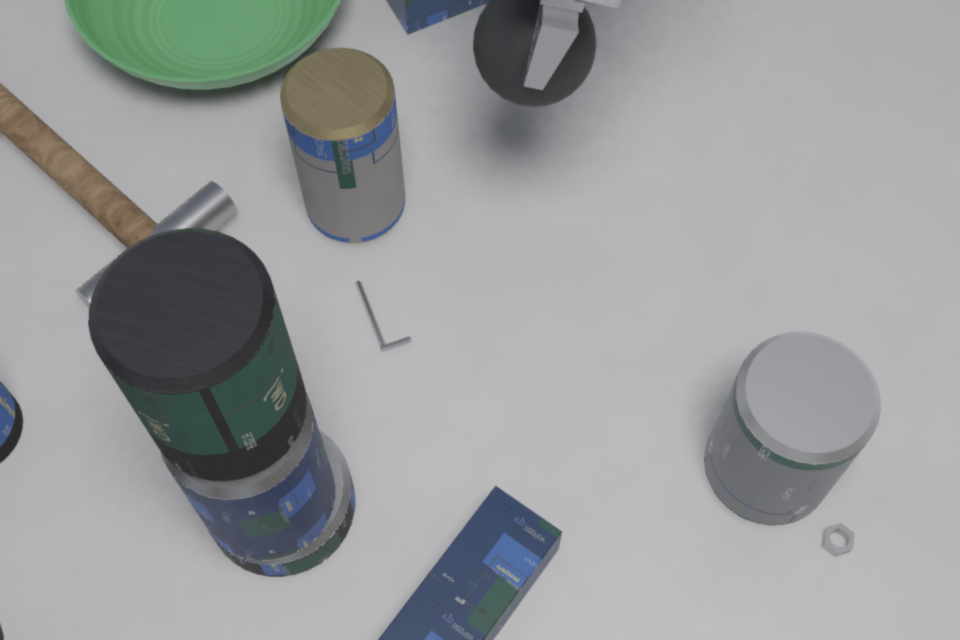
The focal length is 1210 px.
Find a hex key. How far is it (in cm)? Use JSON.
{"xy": [375, 323], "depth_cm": 75.8}
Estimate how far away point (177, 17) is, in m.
0.871
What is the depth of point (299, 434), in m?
0.573
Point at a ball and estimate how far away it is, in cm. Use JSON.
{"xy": [512, 51], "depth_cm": 62.8}
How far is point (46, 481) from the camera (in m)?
0.715
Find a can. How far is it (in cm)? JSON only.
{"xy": [790, 427], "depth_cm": 61.2}
